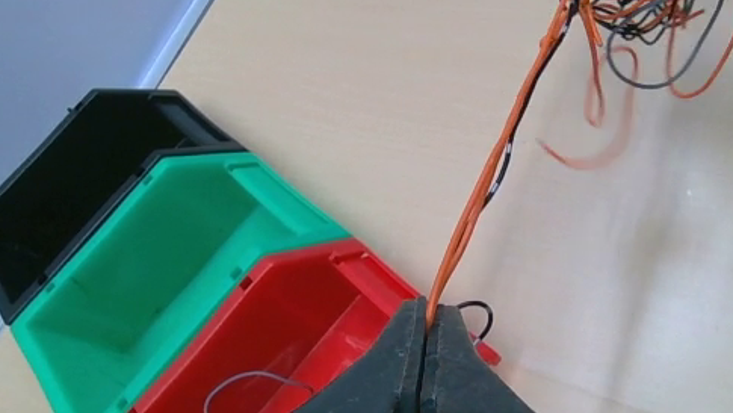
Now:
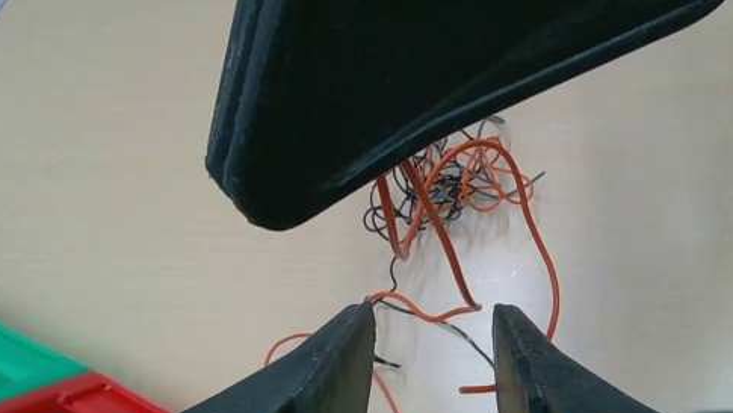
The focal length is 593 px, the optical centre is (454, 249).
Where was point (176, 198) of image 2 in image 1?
[434, 87]
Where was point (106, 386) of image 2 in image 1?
[364, 253]
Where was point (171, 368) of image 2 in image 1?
[415, 248]
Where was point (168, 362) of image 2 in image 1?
[413, 242]
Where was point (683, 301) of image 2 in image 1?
out of view
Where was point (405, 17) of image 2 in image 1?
moved
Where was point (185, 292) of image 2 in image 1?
[433, 180]
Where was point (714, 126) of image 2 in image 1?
out of view
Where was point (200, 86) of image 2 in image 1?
out of view
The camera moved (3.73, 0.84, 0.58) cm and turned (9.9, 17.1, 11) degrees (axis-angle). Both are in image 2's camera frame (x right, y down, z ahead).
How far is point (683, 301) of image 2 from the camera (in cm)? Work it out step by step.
Match in image 1: out of view, so can't triangulate
Depth by eye ≈ 30.9 cm
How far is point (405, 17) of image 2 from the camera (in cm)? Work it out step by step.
Match in image 1: it moved, so can't triangulate
Depth by eye ≈ 8.1 cm
